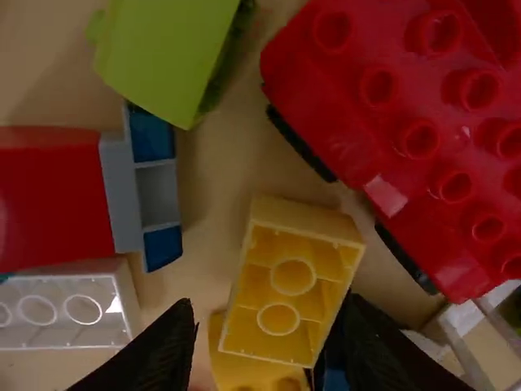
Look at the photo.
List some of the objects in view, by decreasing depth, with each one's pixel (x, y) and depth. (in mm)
- yellow toy brick: [231, 372], 113 mm
- white toy brick: [85, 304], 109 mm
- blue toy brick: [163, 247], 97 mm
- yellow toy brick: [299, 262], 92 mm
- blue toy brick: [153, 138], 85 mm
- red toy brick: [54, 208], 81 mm
- red toy brick: [414, 106], 68 mm
- green toy brick: [163, 56], 65 mm

